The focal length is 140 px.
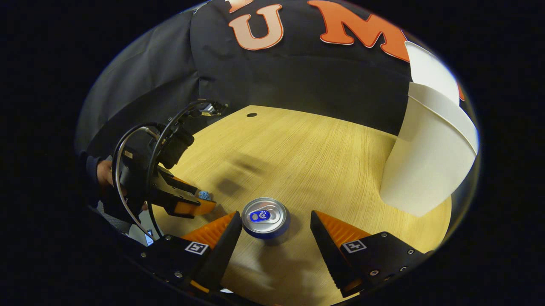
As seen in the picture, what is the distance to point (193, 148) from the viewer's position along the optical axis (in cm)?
42.6

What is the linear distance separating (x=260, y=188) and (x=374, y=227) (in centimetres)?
26.1

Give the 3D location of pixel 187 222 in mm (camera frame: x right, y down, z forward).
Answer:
(-183, 161, 216)

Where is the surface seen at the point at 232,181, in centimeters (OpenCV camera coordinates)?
(-9.5, 6.7, 30.3)

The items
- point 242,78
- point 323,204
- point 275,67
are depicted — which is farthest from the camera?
point 242,78

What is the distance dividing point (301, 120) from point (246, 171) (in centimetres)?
32.7

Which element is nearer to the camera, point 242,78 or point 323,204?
point 323,204

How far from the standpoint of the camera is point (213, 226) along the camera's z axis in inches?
4.23

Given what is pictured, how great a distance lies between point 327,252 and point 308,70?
21.75 inches

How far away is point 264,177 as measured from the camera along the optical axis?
12.08 inches

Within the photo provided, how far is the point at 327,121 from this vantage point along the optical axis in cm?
49.6

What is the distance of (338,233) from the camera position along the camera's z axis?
0.090 metres

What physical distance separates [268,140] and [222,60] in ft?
1.812

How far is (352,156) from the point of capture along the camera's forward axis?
33.2 centimetres

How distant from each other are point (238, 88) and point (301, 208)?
2.298ft

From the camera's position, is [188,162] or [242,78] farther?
[242,78]

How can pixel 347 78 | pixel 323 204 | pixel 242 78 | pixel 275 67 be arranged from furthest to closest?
1. pixel 242 78
2. pixel 275 67
3. pixel 347 78
4. pixel 323 204

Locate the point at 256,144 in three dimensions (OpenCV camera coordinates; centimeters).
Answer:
(-5.1, -4.1, 40.8)

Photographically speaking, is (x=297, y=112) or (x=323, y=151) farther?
(x=297, y=112)

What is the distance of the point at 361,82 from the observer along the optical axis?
32.0 centimetres

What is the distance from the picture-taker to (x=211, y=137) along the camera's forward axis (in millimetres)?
472

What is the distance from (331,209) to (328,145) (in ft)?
0.729

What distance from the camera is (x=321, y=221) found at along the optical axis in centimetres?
11.8
